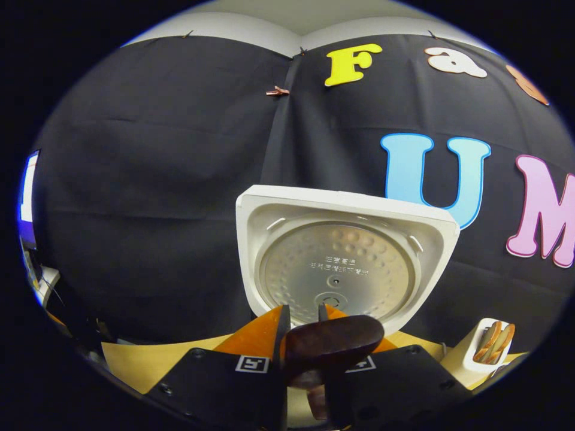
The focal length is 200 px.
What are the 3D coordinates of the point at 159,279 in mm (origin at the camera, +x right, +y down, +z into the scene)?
(-592, 318, 683)

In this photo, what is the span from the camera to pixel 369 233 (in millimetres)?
175

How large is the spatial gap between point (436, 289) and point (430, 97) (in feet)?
2.034

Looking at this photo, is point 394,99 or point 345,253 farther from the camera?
point 394,99

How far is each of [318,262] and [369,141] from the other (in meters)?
0.442

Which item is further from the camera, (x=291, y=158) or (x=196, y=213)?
(x=196, y=213)

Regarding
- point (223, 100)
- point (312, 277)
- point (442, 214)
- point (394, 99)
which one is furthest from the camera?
point (223, 100)

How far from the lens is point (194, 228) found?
0.779 metres

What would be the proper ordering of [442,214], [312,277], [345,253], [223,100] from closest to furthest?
1. [442,214]
2. [345,253]
3. [312,277]
4. [223,100]

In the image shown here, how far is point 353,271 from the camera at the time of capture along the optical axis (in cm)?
20.0

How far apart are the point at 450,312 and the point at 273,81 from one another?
4.044ft

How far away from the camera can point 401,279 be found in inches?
7.10

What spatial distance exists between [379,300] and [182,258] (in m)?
0.818

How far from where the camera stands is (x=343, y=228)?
18.2 centimetres

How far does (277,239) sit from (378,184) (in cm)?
39.7

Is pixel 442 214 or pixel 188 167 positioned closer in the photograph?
pixel 442 214

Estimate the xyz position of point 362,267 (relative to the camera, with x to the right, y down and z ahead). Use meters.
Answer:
(0.082, 0.065, 0.195)

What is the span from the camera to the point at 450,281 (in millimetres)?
344

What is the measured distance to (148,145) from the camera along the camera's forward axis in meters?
0.576

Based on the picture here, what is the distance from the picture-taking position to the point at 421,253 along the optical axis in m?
0.165

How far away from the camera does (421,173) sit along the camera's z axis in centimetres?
39.6

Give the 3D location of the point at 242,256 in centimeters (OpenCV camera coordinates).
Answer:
(-5.4, 5.5, 22.0)

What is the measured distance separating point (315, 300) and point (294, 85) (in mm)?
854
